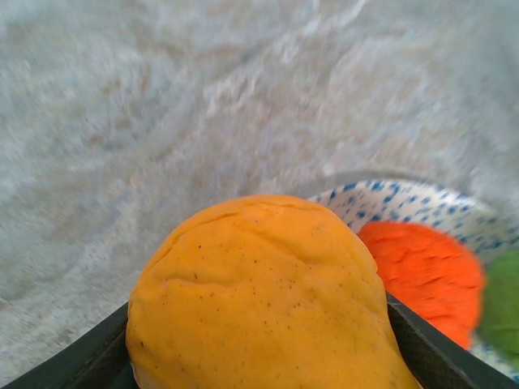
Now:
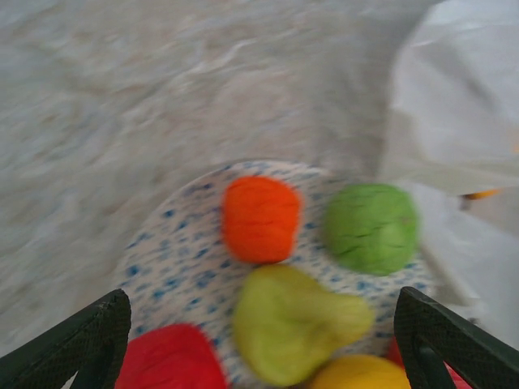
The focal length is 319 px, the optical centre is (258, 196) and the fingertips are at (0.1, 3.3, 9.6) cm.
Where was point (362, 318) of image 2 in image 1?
out of view
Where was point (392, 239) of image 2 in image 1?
out of view
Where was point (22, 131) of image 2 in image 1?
[72, 103]
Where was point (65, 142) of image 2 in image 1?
[128, 123]
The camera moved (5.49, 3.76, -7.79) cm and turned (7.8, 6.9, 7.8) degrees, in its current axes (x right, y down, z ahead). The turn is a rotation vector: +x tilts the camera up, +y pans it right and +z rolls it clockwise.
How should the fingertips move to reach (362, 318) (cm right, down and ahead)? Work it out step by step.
Same point in image 1: out of view, so can't triangulate
Estimated depth ≈ 16.1 cm
Right of the camera ≈ 5.3 cm
Down from the camera ≈ 6.3 cm
From the fingertips = (right, down, depth) − fingertips = (5.3, 6.3, 16.1) − (0.1, 3.3, 9.6) = (5.2, 3.0, 6.5) cm
Between the fingers? no
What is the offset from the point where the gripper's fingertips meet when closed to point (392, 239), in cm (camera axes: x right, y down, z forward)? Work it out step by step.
Same point in image 1: out of view, so can't triangulate
Estimated depth ≈ 21.0 cm
Right of the camera = (x − centre x) × depth / focal length = (392 − 258) × 21.0 / 319 = 8.8 cm
Down from the camera = (y − centre y) × depth / focal length = (239 − 196) × 21.0 / 319 = 2.8 cm
From the fingertips = (right, down, depth) − fingertips = (8.8, 2.8, 21.0) − (0.1, 3.3, 9.6) = (8.7, -0.5, 11.4) cm
Between the fingers? no
